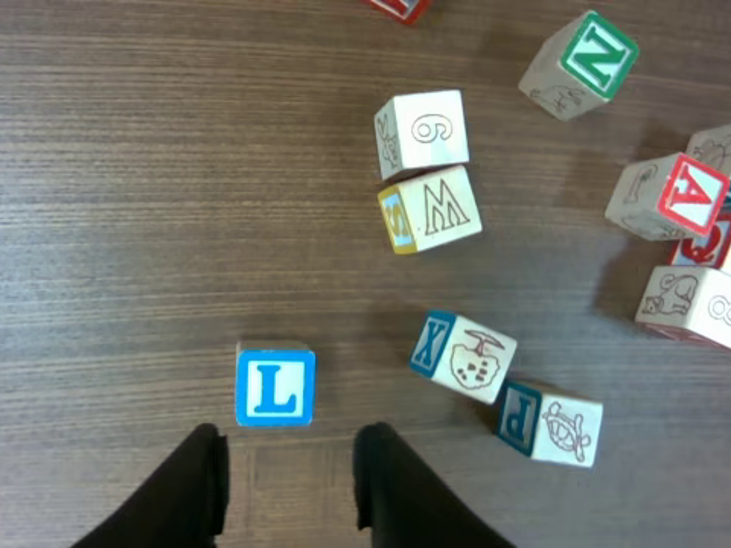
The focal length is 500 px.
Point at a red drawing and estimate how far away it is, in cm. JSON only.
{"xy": [474, 363], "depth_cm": 20.8}
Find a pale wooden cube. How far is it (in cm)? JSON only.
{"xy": [421, 121], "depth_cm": 20.5}
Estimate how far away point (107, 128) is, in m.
0.218
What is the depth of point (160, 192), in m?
0.221
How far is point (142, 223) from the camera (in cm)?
22.1
